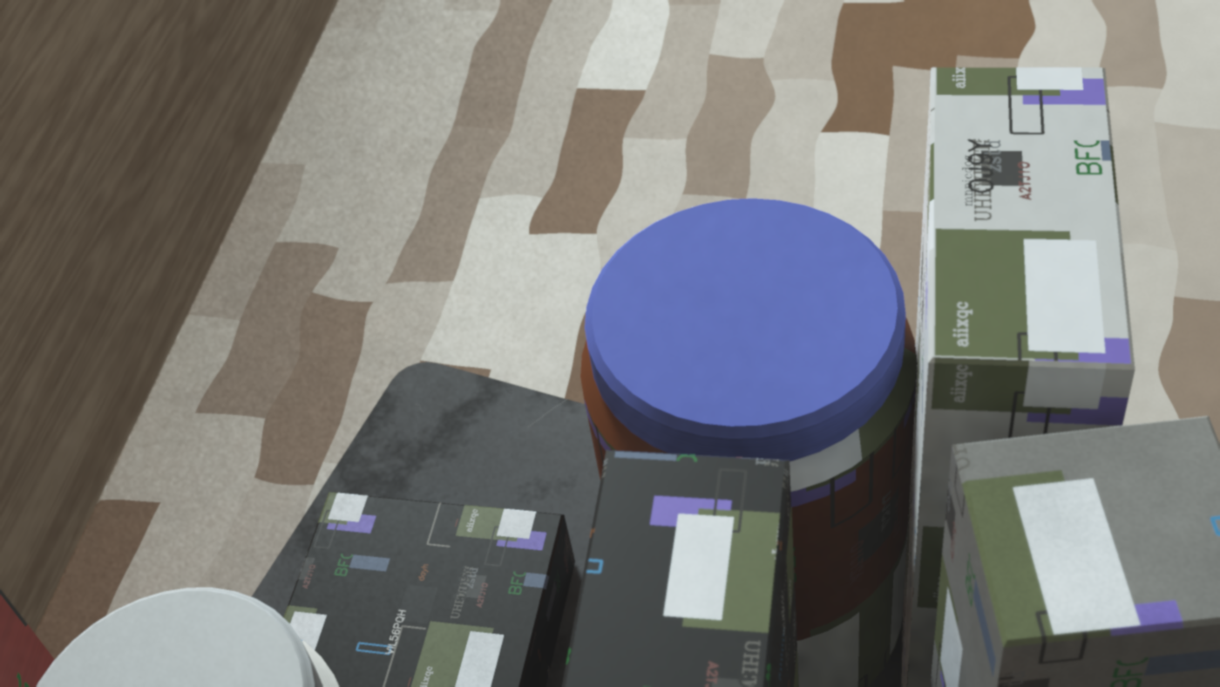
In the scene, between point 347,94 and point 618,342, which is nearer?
point 618,342

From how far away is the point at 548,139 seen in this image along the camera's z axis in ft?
2.077

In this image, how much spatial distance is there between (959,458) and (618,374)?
0.359 feet

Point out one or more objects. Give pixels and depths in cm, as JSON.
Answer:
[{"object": "jar", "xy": [774, 381], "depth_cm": 35.8}]

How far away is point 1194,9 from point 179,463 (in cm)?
44.0

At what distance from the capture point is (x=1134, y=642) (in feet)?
0.822

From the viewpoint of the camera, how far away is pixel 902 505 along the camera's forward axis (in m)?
0.405

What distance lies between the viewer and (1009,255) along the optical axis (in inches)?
11.98

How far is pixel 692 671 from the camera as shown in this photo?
0.273 metres

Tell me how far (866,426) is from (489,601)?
0.146 m

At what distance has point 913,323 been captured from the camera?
0.549 metres

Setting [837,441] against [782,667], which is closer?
[782,667]

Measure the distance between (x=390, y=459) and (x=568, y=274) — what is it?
101 millimetres

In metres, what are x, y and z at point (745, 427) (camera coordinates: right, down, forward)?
(0.030, 0.019, 0.350)

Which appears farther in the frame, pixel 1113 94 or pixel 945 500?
pixel 1113 94

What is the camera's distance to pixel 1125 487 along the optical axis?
26.5cm

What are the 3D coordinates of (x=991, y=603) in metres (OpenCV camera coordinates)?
(0.062, 0.043, 0.255)

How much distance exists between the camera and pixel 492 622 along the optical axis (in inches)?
17.94
